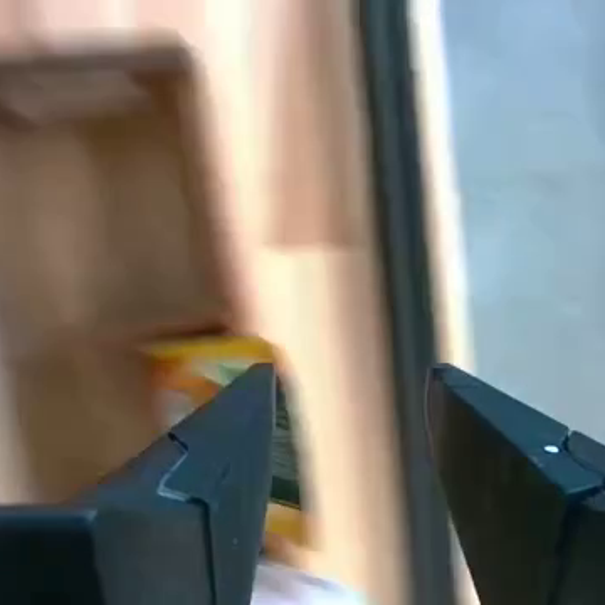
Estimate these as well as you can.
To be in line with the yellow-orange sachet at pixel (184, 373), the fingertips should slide 0.055 metres to the left.
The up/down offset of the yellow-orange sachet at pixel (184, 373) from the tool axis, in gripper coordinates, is 0.037 metres down.
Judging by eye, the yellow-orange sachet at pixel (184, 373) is 0.192 metres from the camera.
